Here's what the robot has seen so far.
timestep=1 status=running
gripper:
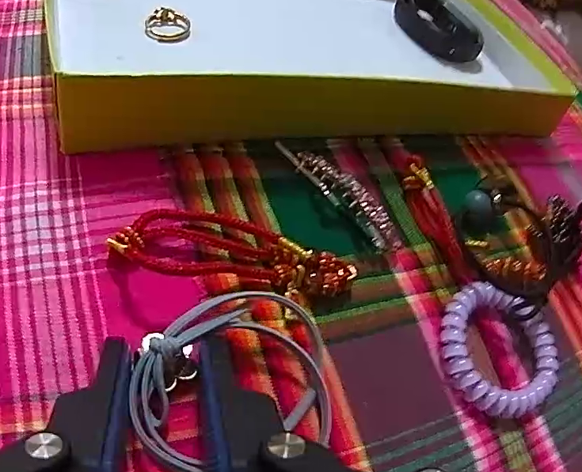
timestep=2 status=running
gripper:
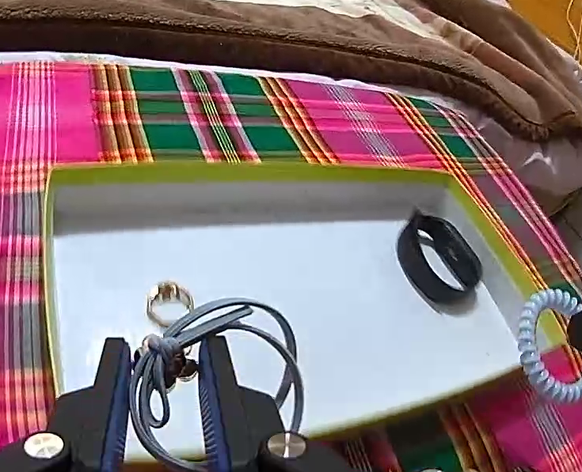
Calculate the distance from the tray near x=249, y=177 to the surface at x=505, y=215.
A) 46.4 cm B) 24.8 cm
B

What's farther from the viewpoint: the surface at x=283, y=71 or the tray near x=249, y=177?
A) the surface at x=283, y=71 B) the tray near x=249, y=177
A

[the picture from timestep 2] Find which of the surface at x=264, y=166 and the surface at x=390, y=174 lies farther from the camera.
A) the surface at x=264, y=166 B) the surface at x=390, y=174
B

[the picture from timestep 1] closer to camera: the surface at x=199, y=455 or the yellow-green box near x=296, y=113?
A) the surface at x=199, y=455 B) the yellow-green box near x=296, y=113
A

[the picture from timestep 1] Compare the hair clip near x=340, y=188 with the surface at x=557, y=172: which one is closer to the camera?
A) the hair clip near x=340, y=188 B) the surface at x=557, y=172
A

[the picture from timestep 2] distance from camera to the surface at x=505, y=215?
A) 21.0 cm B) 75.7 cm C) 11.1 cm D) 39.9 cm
D

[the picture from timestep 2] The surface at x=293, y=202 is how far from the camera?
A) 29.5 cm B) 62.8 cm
A

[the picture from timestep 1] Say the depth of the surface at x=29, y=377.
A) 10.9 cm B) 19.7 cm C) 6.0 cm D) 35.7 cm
A

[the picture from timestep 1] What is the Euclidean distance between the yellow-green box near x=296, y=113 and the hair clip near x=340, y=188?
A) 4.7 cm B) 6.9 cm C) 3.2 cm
C

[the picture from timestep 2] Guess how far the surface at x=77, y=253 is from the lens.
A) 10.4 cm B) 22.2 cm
B

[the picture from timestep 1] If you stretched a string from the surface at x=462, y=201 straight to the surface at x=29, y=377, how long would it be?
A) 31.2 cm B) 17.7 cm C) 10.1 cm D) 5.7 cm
B

